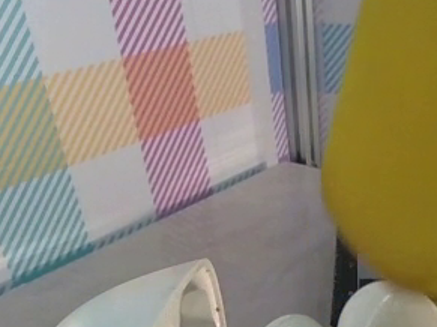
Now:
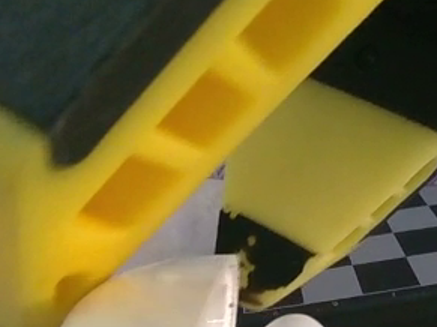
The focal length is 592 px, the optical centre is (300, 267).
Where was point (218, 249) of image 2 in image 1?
moved
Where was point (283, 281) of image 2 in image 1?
moved
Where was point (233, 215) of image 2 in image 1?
moved
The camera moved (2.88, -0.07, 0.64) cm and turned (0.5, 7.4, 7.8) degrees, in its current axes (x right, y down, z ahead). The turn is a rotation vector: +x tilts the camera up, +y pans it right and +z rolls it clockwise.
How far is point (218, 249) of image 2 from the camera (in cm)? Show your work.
In image 1: it moved, so can't triangulate
Estimated depth: about 14.4 cm
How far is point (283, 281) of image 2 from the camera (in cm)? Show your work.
In image 1: it moved, so can't triangulate
Estimated depth: about 14.0 cm
